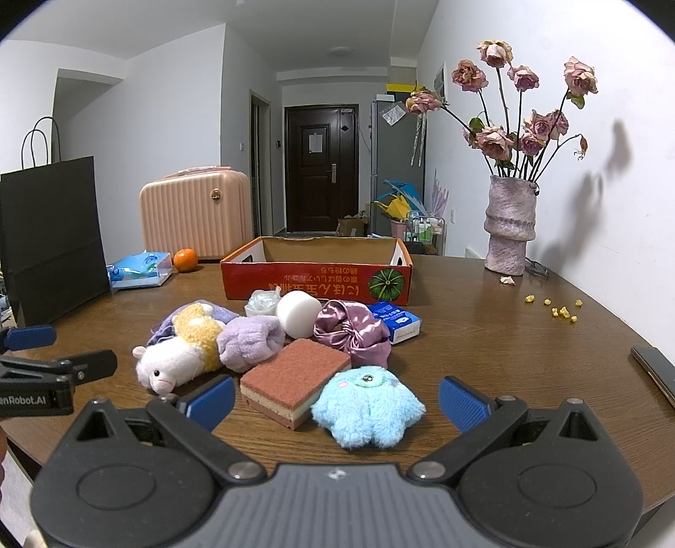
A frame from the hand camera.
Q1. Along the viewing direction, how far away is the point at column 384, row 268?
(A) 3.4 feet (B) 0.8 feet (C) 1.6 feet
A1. (C)

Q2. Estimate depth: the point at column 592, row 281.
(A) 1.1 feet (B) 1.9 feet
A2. (B)

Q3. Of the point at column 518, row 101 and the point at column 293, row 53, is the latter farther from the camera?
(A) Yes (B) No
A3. (A)

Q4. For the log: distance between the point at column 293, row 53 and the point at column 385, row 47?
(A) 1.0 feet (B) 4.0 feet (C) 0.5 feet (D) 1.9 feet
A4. (B)

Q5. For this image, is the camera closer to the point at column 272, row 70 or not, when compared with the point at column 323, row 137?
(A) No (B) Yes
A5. (B)

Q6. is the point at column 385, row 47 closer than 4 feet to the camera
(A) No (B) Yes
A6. (A)

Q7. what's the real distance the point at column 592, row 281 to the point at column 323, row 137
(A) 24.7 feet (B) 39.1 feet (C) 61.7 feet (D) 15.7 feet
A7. (D)

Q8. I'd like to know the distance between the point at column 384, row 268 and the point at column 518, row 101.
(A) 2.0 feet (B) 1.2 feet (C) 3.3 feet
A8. (C)

